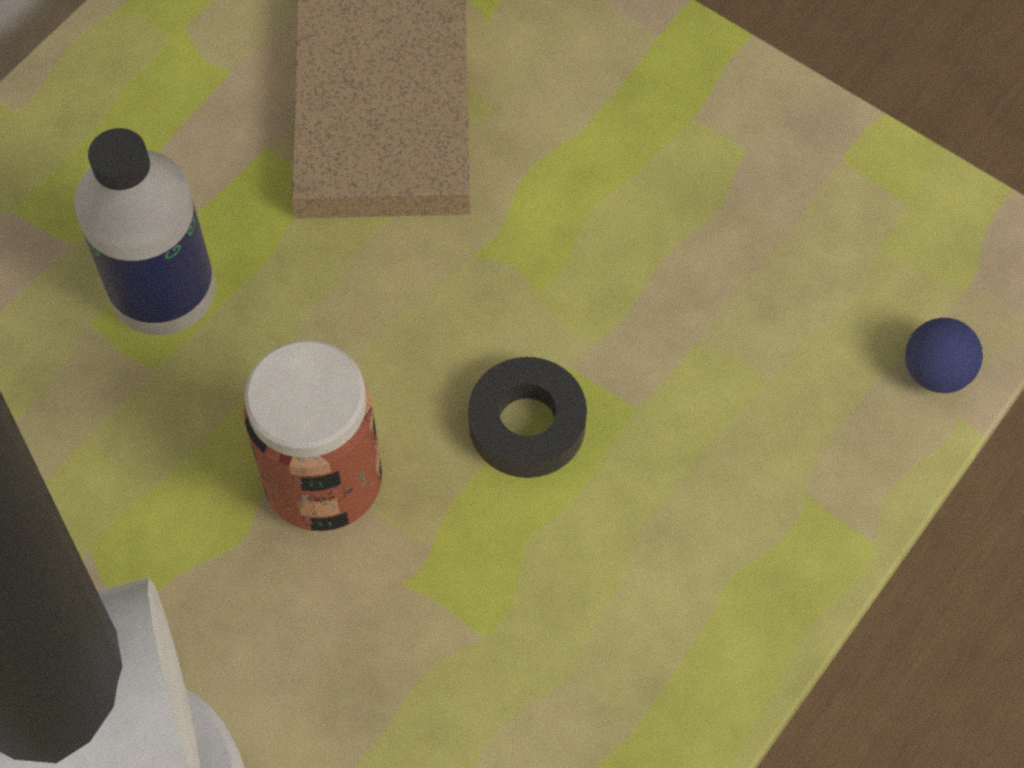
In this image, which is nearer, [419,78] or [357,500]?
[357,500]

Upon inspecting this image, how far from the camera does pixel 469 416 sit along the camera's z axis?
1055 millimetres

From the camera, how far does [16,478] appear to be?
63.8 cm

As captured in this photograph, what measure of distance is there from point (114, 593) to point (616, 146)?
0.474 metres

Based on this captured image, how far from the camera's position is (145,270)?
1.031m

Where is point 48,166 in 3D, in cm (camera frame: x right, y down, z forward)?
(-28.0, -13.1, 114.8)

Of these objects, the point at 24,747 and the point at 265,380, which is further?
the point at 265,380

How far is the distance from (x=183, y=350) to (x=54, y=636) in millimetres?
403

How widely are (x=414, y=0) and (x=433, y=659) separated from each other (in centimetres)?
41.6

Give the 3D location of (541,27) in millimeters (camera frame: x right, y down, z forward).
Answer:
(19, -224, 1195)

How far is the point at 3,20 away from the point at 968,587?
3.765 feet

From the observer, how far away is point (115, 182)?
0.980m

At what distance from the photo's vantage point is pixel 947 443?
1.069m

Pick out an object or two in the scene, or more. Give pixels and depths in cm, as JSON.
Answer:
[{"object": "ball", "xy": [943, 355], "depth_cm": 104.9}]

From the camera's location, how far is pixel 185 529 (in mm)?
1045

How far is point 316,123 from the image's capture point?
3.719 ft

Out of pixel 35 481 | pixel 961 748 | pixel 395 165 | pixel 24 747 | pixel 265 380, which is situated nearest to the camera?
pixel 35 481

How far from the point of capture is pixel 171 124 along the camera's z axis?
3.812ft
